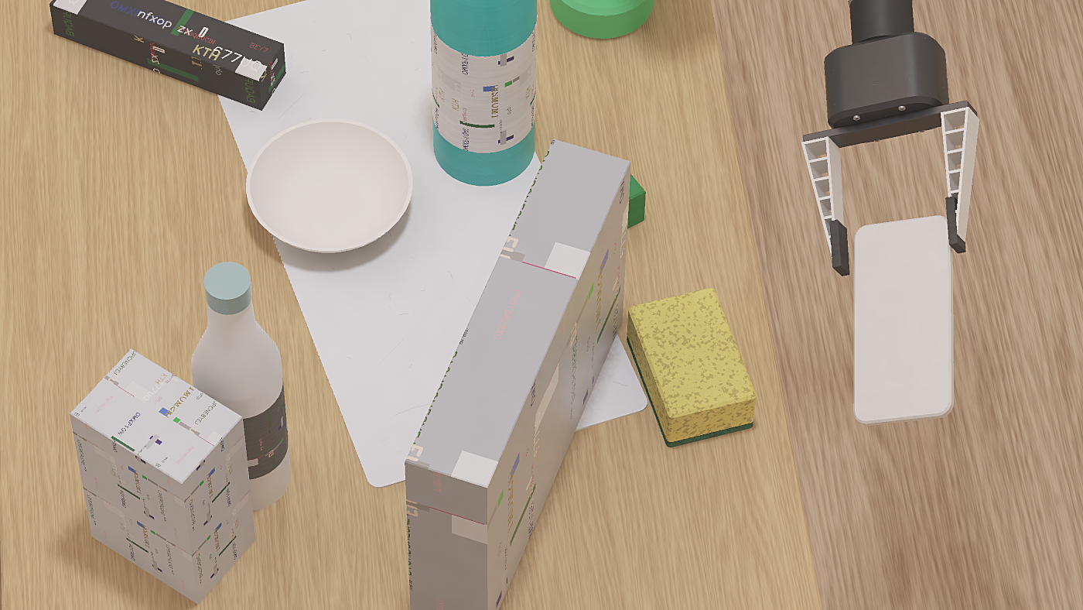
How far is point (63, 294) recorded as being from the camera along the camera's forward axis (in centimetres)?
248.5

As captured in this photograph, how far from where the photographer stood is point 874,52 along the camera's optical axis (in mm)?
2438

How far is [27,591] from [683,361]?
1.578 ft

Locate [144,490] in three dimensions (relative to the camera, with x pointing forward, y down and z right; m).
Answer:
(2.255, 0.122, -0.261)

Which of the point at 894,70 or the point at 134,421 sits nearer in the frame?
the point at 134,421

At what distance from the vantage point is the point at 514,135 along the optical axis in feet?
8.224

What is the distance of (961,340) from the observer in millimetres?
3365

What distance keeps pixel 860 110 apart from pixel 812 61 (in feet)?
3.759

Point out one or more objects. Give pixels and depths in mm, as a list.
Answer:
- bowl (329,185): 2538 mm
- box (164,475): 2218 mm

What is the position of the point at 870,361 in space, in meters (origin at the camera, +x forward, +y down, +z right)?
(2.386, 0.040, 0.229)

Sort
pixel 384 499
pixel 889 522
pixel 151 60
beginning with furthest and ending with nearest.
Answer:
pixel 889 522, pixel 151 60, pixel 384 499

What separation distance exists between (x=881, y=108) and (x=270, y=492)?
1.665 feet

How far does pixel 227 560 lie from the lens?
234.1 cm

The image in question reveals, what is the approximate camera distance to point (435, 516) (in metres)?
2.221

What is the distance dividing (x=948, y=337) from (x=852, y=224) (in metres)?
1.085

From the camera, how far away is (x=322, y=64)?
102.76 inches

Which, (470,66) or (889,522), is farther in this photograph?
(889,522)

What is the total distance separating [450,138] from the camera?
2.511m
